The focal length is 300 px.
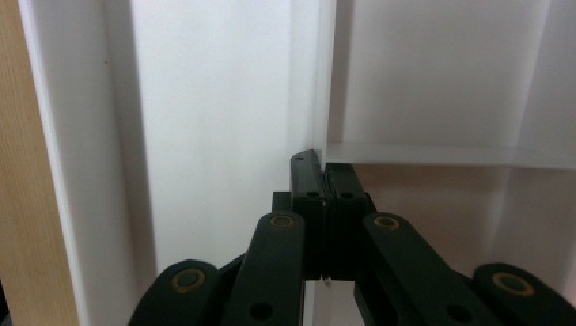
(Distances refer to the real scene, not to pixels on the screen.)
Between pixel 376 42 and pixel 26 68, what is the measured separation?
240mm

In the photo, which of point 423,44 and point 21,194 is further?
point 21,194

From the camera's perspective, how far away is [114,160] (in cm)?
18.8

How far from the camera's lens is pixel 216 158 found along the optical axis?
0.19 meters

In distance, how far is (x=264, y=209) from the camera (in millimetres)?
197

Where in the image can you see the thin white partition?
[324, 82]

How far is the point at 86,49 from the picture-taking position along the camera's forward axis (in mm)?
162

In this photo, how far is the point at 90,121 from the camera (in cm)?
16.6

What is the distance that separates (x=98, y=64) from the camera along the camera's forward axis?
17.0 cm

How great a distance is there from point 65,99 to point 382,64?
167mm

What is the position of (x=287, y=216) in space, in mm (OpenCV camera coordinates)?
(0, 15, 83)

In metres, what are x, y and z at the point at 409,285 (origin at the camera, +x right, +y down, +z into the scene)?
(0.024, 0.024, 0.057)

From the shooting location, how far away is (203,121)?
18.6 cm

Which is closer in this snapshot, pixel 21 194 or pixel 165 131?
pixel 165 131

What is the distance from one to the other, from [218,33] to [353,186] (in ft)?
0.43

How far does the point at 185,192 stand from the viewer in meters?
0.20

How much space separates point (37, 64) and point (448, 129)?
210 mm

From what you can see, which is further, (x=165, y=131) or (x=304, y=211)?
(x=165, y=131)
